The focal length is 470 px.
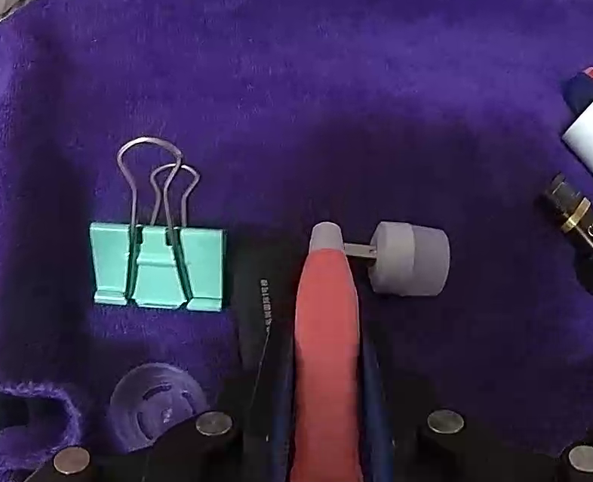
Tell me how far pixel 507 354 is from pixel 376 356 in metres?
0.07

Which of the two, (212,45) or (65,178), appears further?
(212,45)

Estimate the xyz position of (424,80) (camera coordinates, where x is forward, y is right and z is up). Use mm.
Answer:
(197, 58, 73)

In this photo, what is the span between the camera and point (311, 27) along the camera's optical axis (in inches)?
7.50

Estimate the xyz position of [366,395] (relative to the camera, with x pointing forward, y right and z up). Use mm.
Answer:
(98, 15, -34)

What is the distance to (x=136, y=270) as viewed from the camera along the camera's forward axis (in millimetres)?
135

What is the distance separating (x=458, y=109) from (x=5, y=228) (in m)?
0.18

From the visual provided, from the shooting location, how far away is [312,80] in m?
0.19

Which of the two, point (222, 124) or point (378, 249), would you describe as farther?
point (222, 124)

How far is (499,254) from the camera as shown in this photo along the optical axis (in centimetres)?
16.4

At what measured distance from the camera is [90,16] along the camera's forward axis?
6.24 inches

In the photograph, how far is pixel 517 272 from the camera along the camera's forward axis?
0.16 m

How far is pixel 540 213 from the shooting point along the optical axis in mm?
174

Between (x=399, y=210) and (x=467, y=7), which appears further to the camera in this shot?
(x=467, y=7)

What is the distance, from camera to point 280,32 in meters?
0.19

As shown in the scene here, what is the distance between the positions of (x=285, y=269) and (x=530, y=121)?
0.468 feet

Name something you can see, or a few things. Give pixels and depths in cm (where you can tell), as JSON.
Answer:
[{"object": "black bar", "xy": [254, 295], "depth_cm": 13.7}, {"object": "teal binder clip", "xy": [158, 264], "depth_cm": 13.5}, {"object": "grey cap", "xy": [408, 258], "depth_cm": 13.6}, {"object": "clear lid", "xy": [158, 401]}, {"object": "purple towel", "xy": [333, 84], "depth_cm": 18.8}]

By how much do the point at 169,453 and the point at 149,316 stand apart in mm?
74
